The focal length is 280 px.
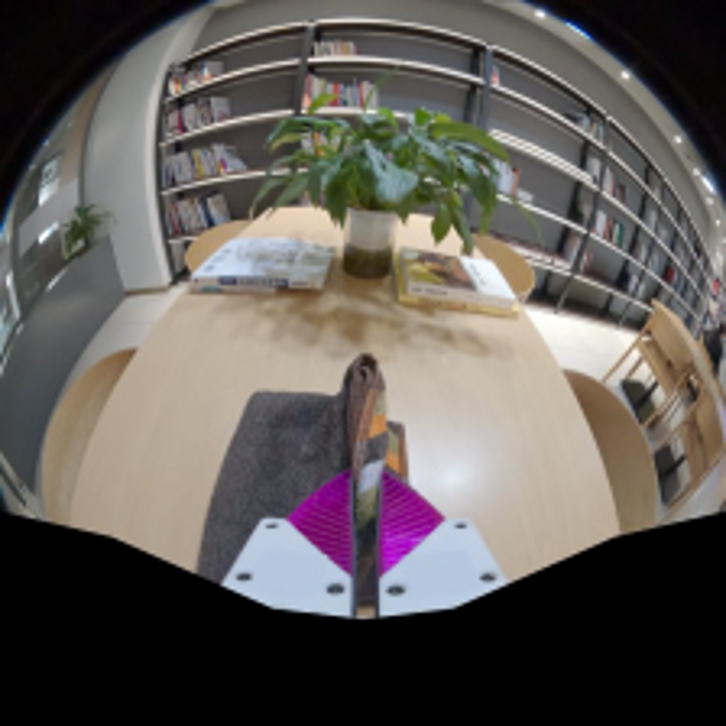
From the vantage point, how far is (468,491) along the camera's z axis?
0.809 feet

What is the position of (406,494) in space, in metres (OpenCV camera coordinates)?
(0.020, 0.061, 0.119)

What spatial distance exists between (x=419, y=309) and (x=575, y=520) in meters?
0.396

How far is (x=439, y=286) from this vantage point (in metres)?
0.450

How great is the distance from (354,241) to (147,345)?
403 mm

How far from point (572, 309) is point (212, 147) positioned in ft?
10.758

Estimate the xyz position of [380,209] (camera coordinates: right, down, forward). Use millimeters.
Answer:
(30, -264, 440)

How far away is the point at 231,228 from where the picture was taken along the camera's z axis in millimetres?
823

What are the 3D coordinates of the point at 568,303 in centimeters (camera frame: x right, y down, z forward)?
(202.8, -58.4, 221.4)

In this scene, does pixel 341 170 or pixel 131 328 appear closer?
pixel 341 170

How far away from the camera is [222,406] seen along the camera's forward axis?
295 mm

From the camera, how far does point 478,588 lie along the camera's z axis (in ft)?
0.187

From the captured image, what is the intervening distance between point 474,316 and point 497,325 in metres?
0.044

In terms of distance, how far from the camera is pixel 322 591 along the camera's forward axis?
0.199 ft

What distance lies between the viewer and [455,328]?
43.3 cm

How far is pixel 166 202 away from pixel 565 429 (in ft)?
8.188

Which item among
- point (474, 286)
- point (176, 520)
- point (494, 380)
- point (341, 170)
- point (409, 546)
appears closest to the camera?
point (409, 546)

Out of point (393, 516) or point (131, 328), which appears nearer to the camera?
point (393, 516)

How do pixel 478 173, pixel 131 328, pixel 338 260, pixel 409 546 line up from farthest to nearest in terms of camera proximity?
pixel 131 328
pixel 338 260
pixel 478 173
pixel 409 546

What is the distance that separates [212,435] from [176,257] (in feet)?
7.764

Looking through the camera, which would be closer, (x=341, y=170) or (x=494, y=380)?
(x=341, y=170)

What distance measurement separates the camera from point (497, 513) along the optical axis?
227 millimetres

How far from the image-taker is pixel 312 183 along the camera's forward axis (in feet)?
1.060
